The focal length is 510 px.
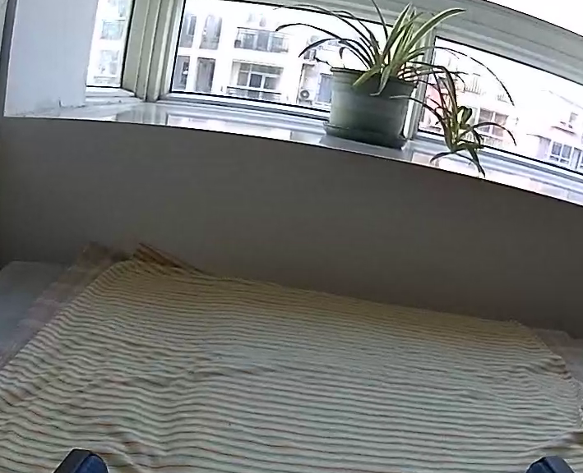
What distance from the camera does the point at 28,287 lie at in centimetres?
52.7

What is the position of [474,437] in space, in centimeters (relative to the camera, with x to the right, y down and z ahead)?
(15.2, 16.3, 37.7)

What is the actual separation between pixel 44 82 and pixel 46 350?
1.600 feet

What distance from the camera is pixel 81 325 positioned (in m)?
0.459

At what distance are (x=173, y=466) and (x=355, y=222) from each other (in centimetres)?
40.7

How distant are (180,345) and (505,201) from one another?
0.444m

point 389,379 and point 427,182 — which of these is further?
point 427,182

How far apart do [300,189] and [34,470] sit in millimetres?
445

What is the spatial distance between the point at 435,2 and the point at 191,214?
1066 millimetres

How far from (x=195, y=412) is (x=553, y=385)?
38.0 centimetres

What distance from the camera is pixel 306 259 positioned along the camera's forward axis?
644mm

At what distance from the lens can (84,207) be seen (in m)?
0.630

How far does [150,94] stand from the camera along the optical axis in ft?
4.397

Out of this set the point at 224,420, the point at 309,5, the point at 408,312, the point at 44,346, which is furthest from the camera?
the point at 309,5

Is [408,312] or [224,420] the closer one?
[224,420]

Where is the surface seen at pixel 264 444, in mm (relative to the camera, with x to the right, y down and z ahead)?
(-20, 145, 333)

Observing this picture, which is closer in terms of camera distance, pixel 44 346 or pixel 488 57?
pixel 44 346

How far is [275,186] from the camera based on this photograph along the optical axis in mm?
624

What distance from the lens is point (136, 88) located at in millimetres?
1311

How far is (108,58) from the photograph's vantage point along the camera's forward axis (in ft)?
3.893

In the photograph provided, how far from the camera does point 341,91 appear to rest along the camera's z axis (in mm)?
846

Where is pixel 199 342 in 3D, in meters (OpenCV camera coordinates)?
(-0.087, 0.099, 0.465)

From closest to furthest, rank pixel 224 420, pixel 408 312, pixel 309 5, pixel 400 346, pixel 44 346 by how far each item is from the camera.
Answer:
pixel 224 420
pixel 44 346
pixel 400 346
pixel 408 312
pixel 309 5
